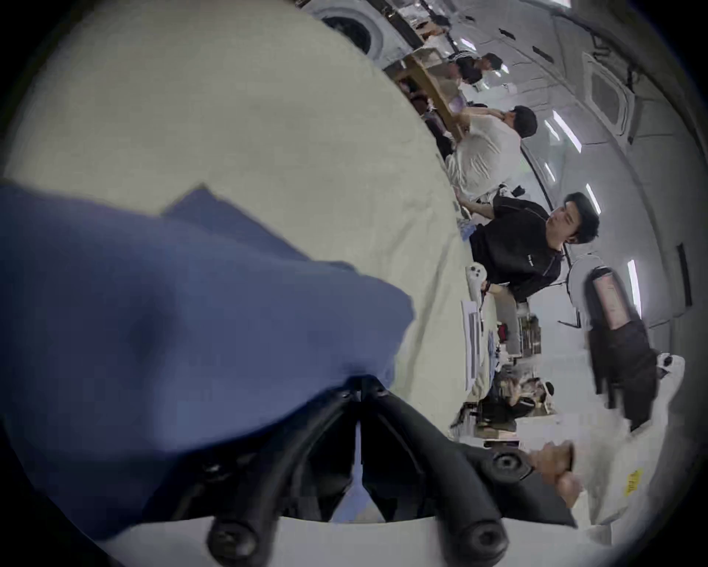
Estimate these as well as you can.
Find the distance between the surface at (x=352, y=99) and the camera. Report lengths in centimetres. approx. 22.5cm
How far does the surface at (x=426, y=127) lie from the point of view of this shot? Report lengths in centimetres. approx. 81.5cm
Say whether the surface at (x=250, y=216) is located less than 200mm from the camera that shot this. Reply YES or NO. YES
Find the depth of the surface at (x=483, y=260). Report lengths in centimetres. approx. 88.0cm
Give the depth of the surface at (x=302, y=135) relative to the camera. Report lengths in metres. approx. 0.137m
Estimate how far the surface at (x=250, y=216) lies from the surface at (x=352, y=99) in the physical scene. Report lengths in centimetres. approx. 26.7cm
